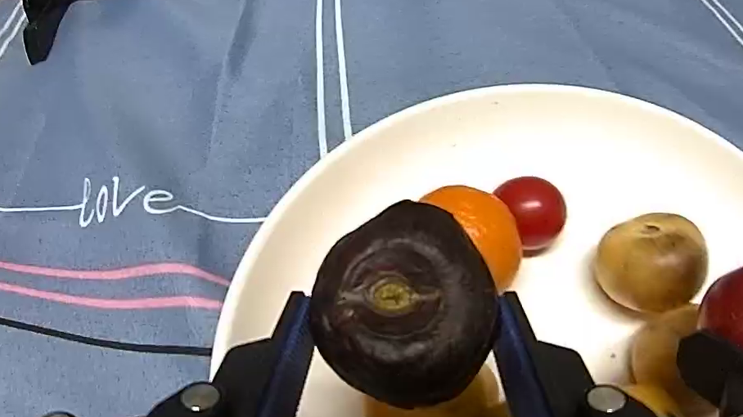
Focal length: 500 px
For a person standing where the camera is and facing the same way, which hand, right or left, is farther from the white plate at (621, 155)?
Left
Seen from in front of a backlit sign showing this photo, does the tan round fruit at (653, 259) appear to the left or right of the dark purple fruit at (403, 299)?
Right
From the viewpoint of someone looking out from the camera, is the white plate at (621, 155) on their left or right?
Right
If the dark purple fruit at (403, 299) slid into the tan round fruit at (653, 259), which way would the tan round fruit at (653, 259) get knocked from the camera's view, right or left?
Right
If the dark purple fruit at (403, 299) and the tan round fruit at (653, 259) swapped places, would the dark purple fruit at (403, 299) end up farther from the camera than it is now?
Yes
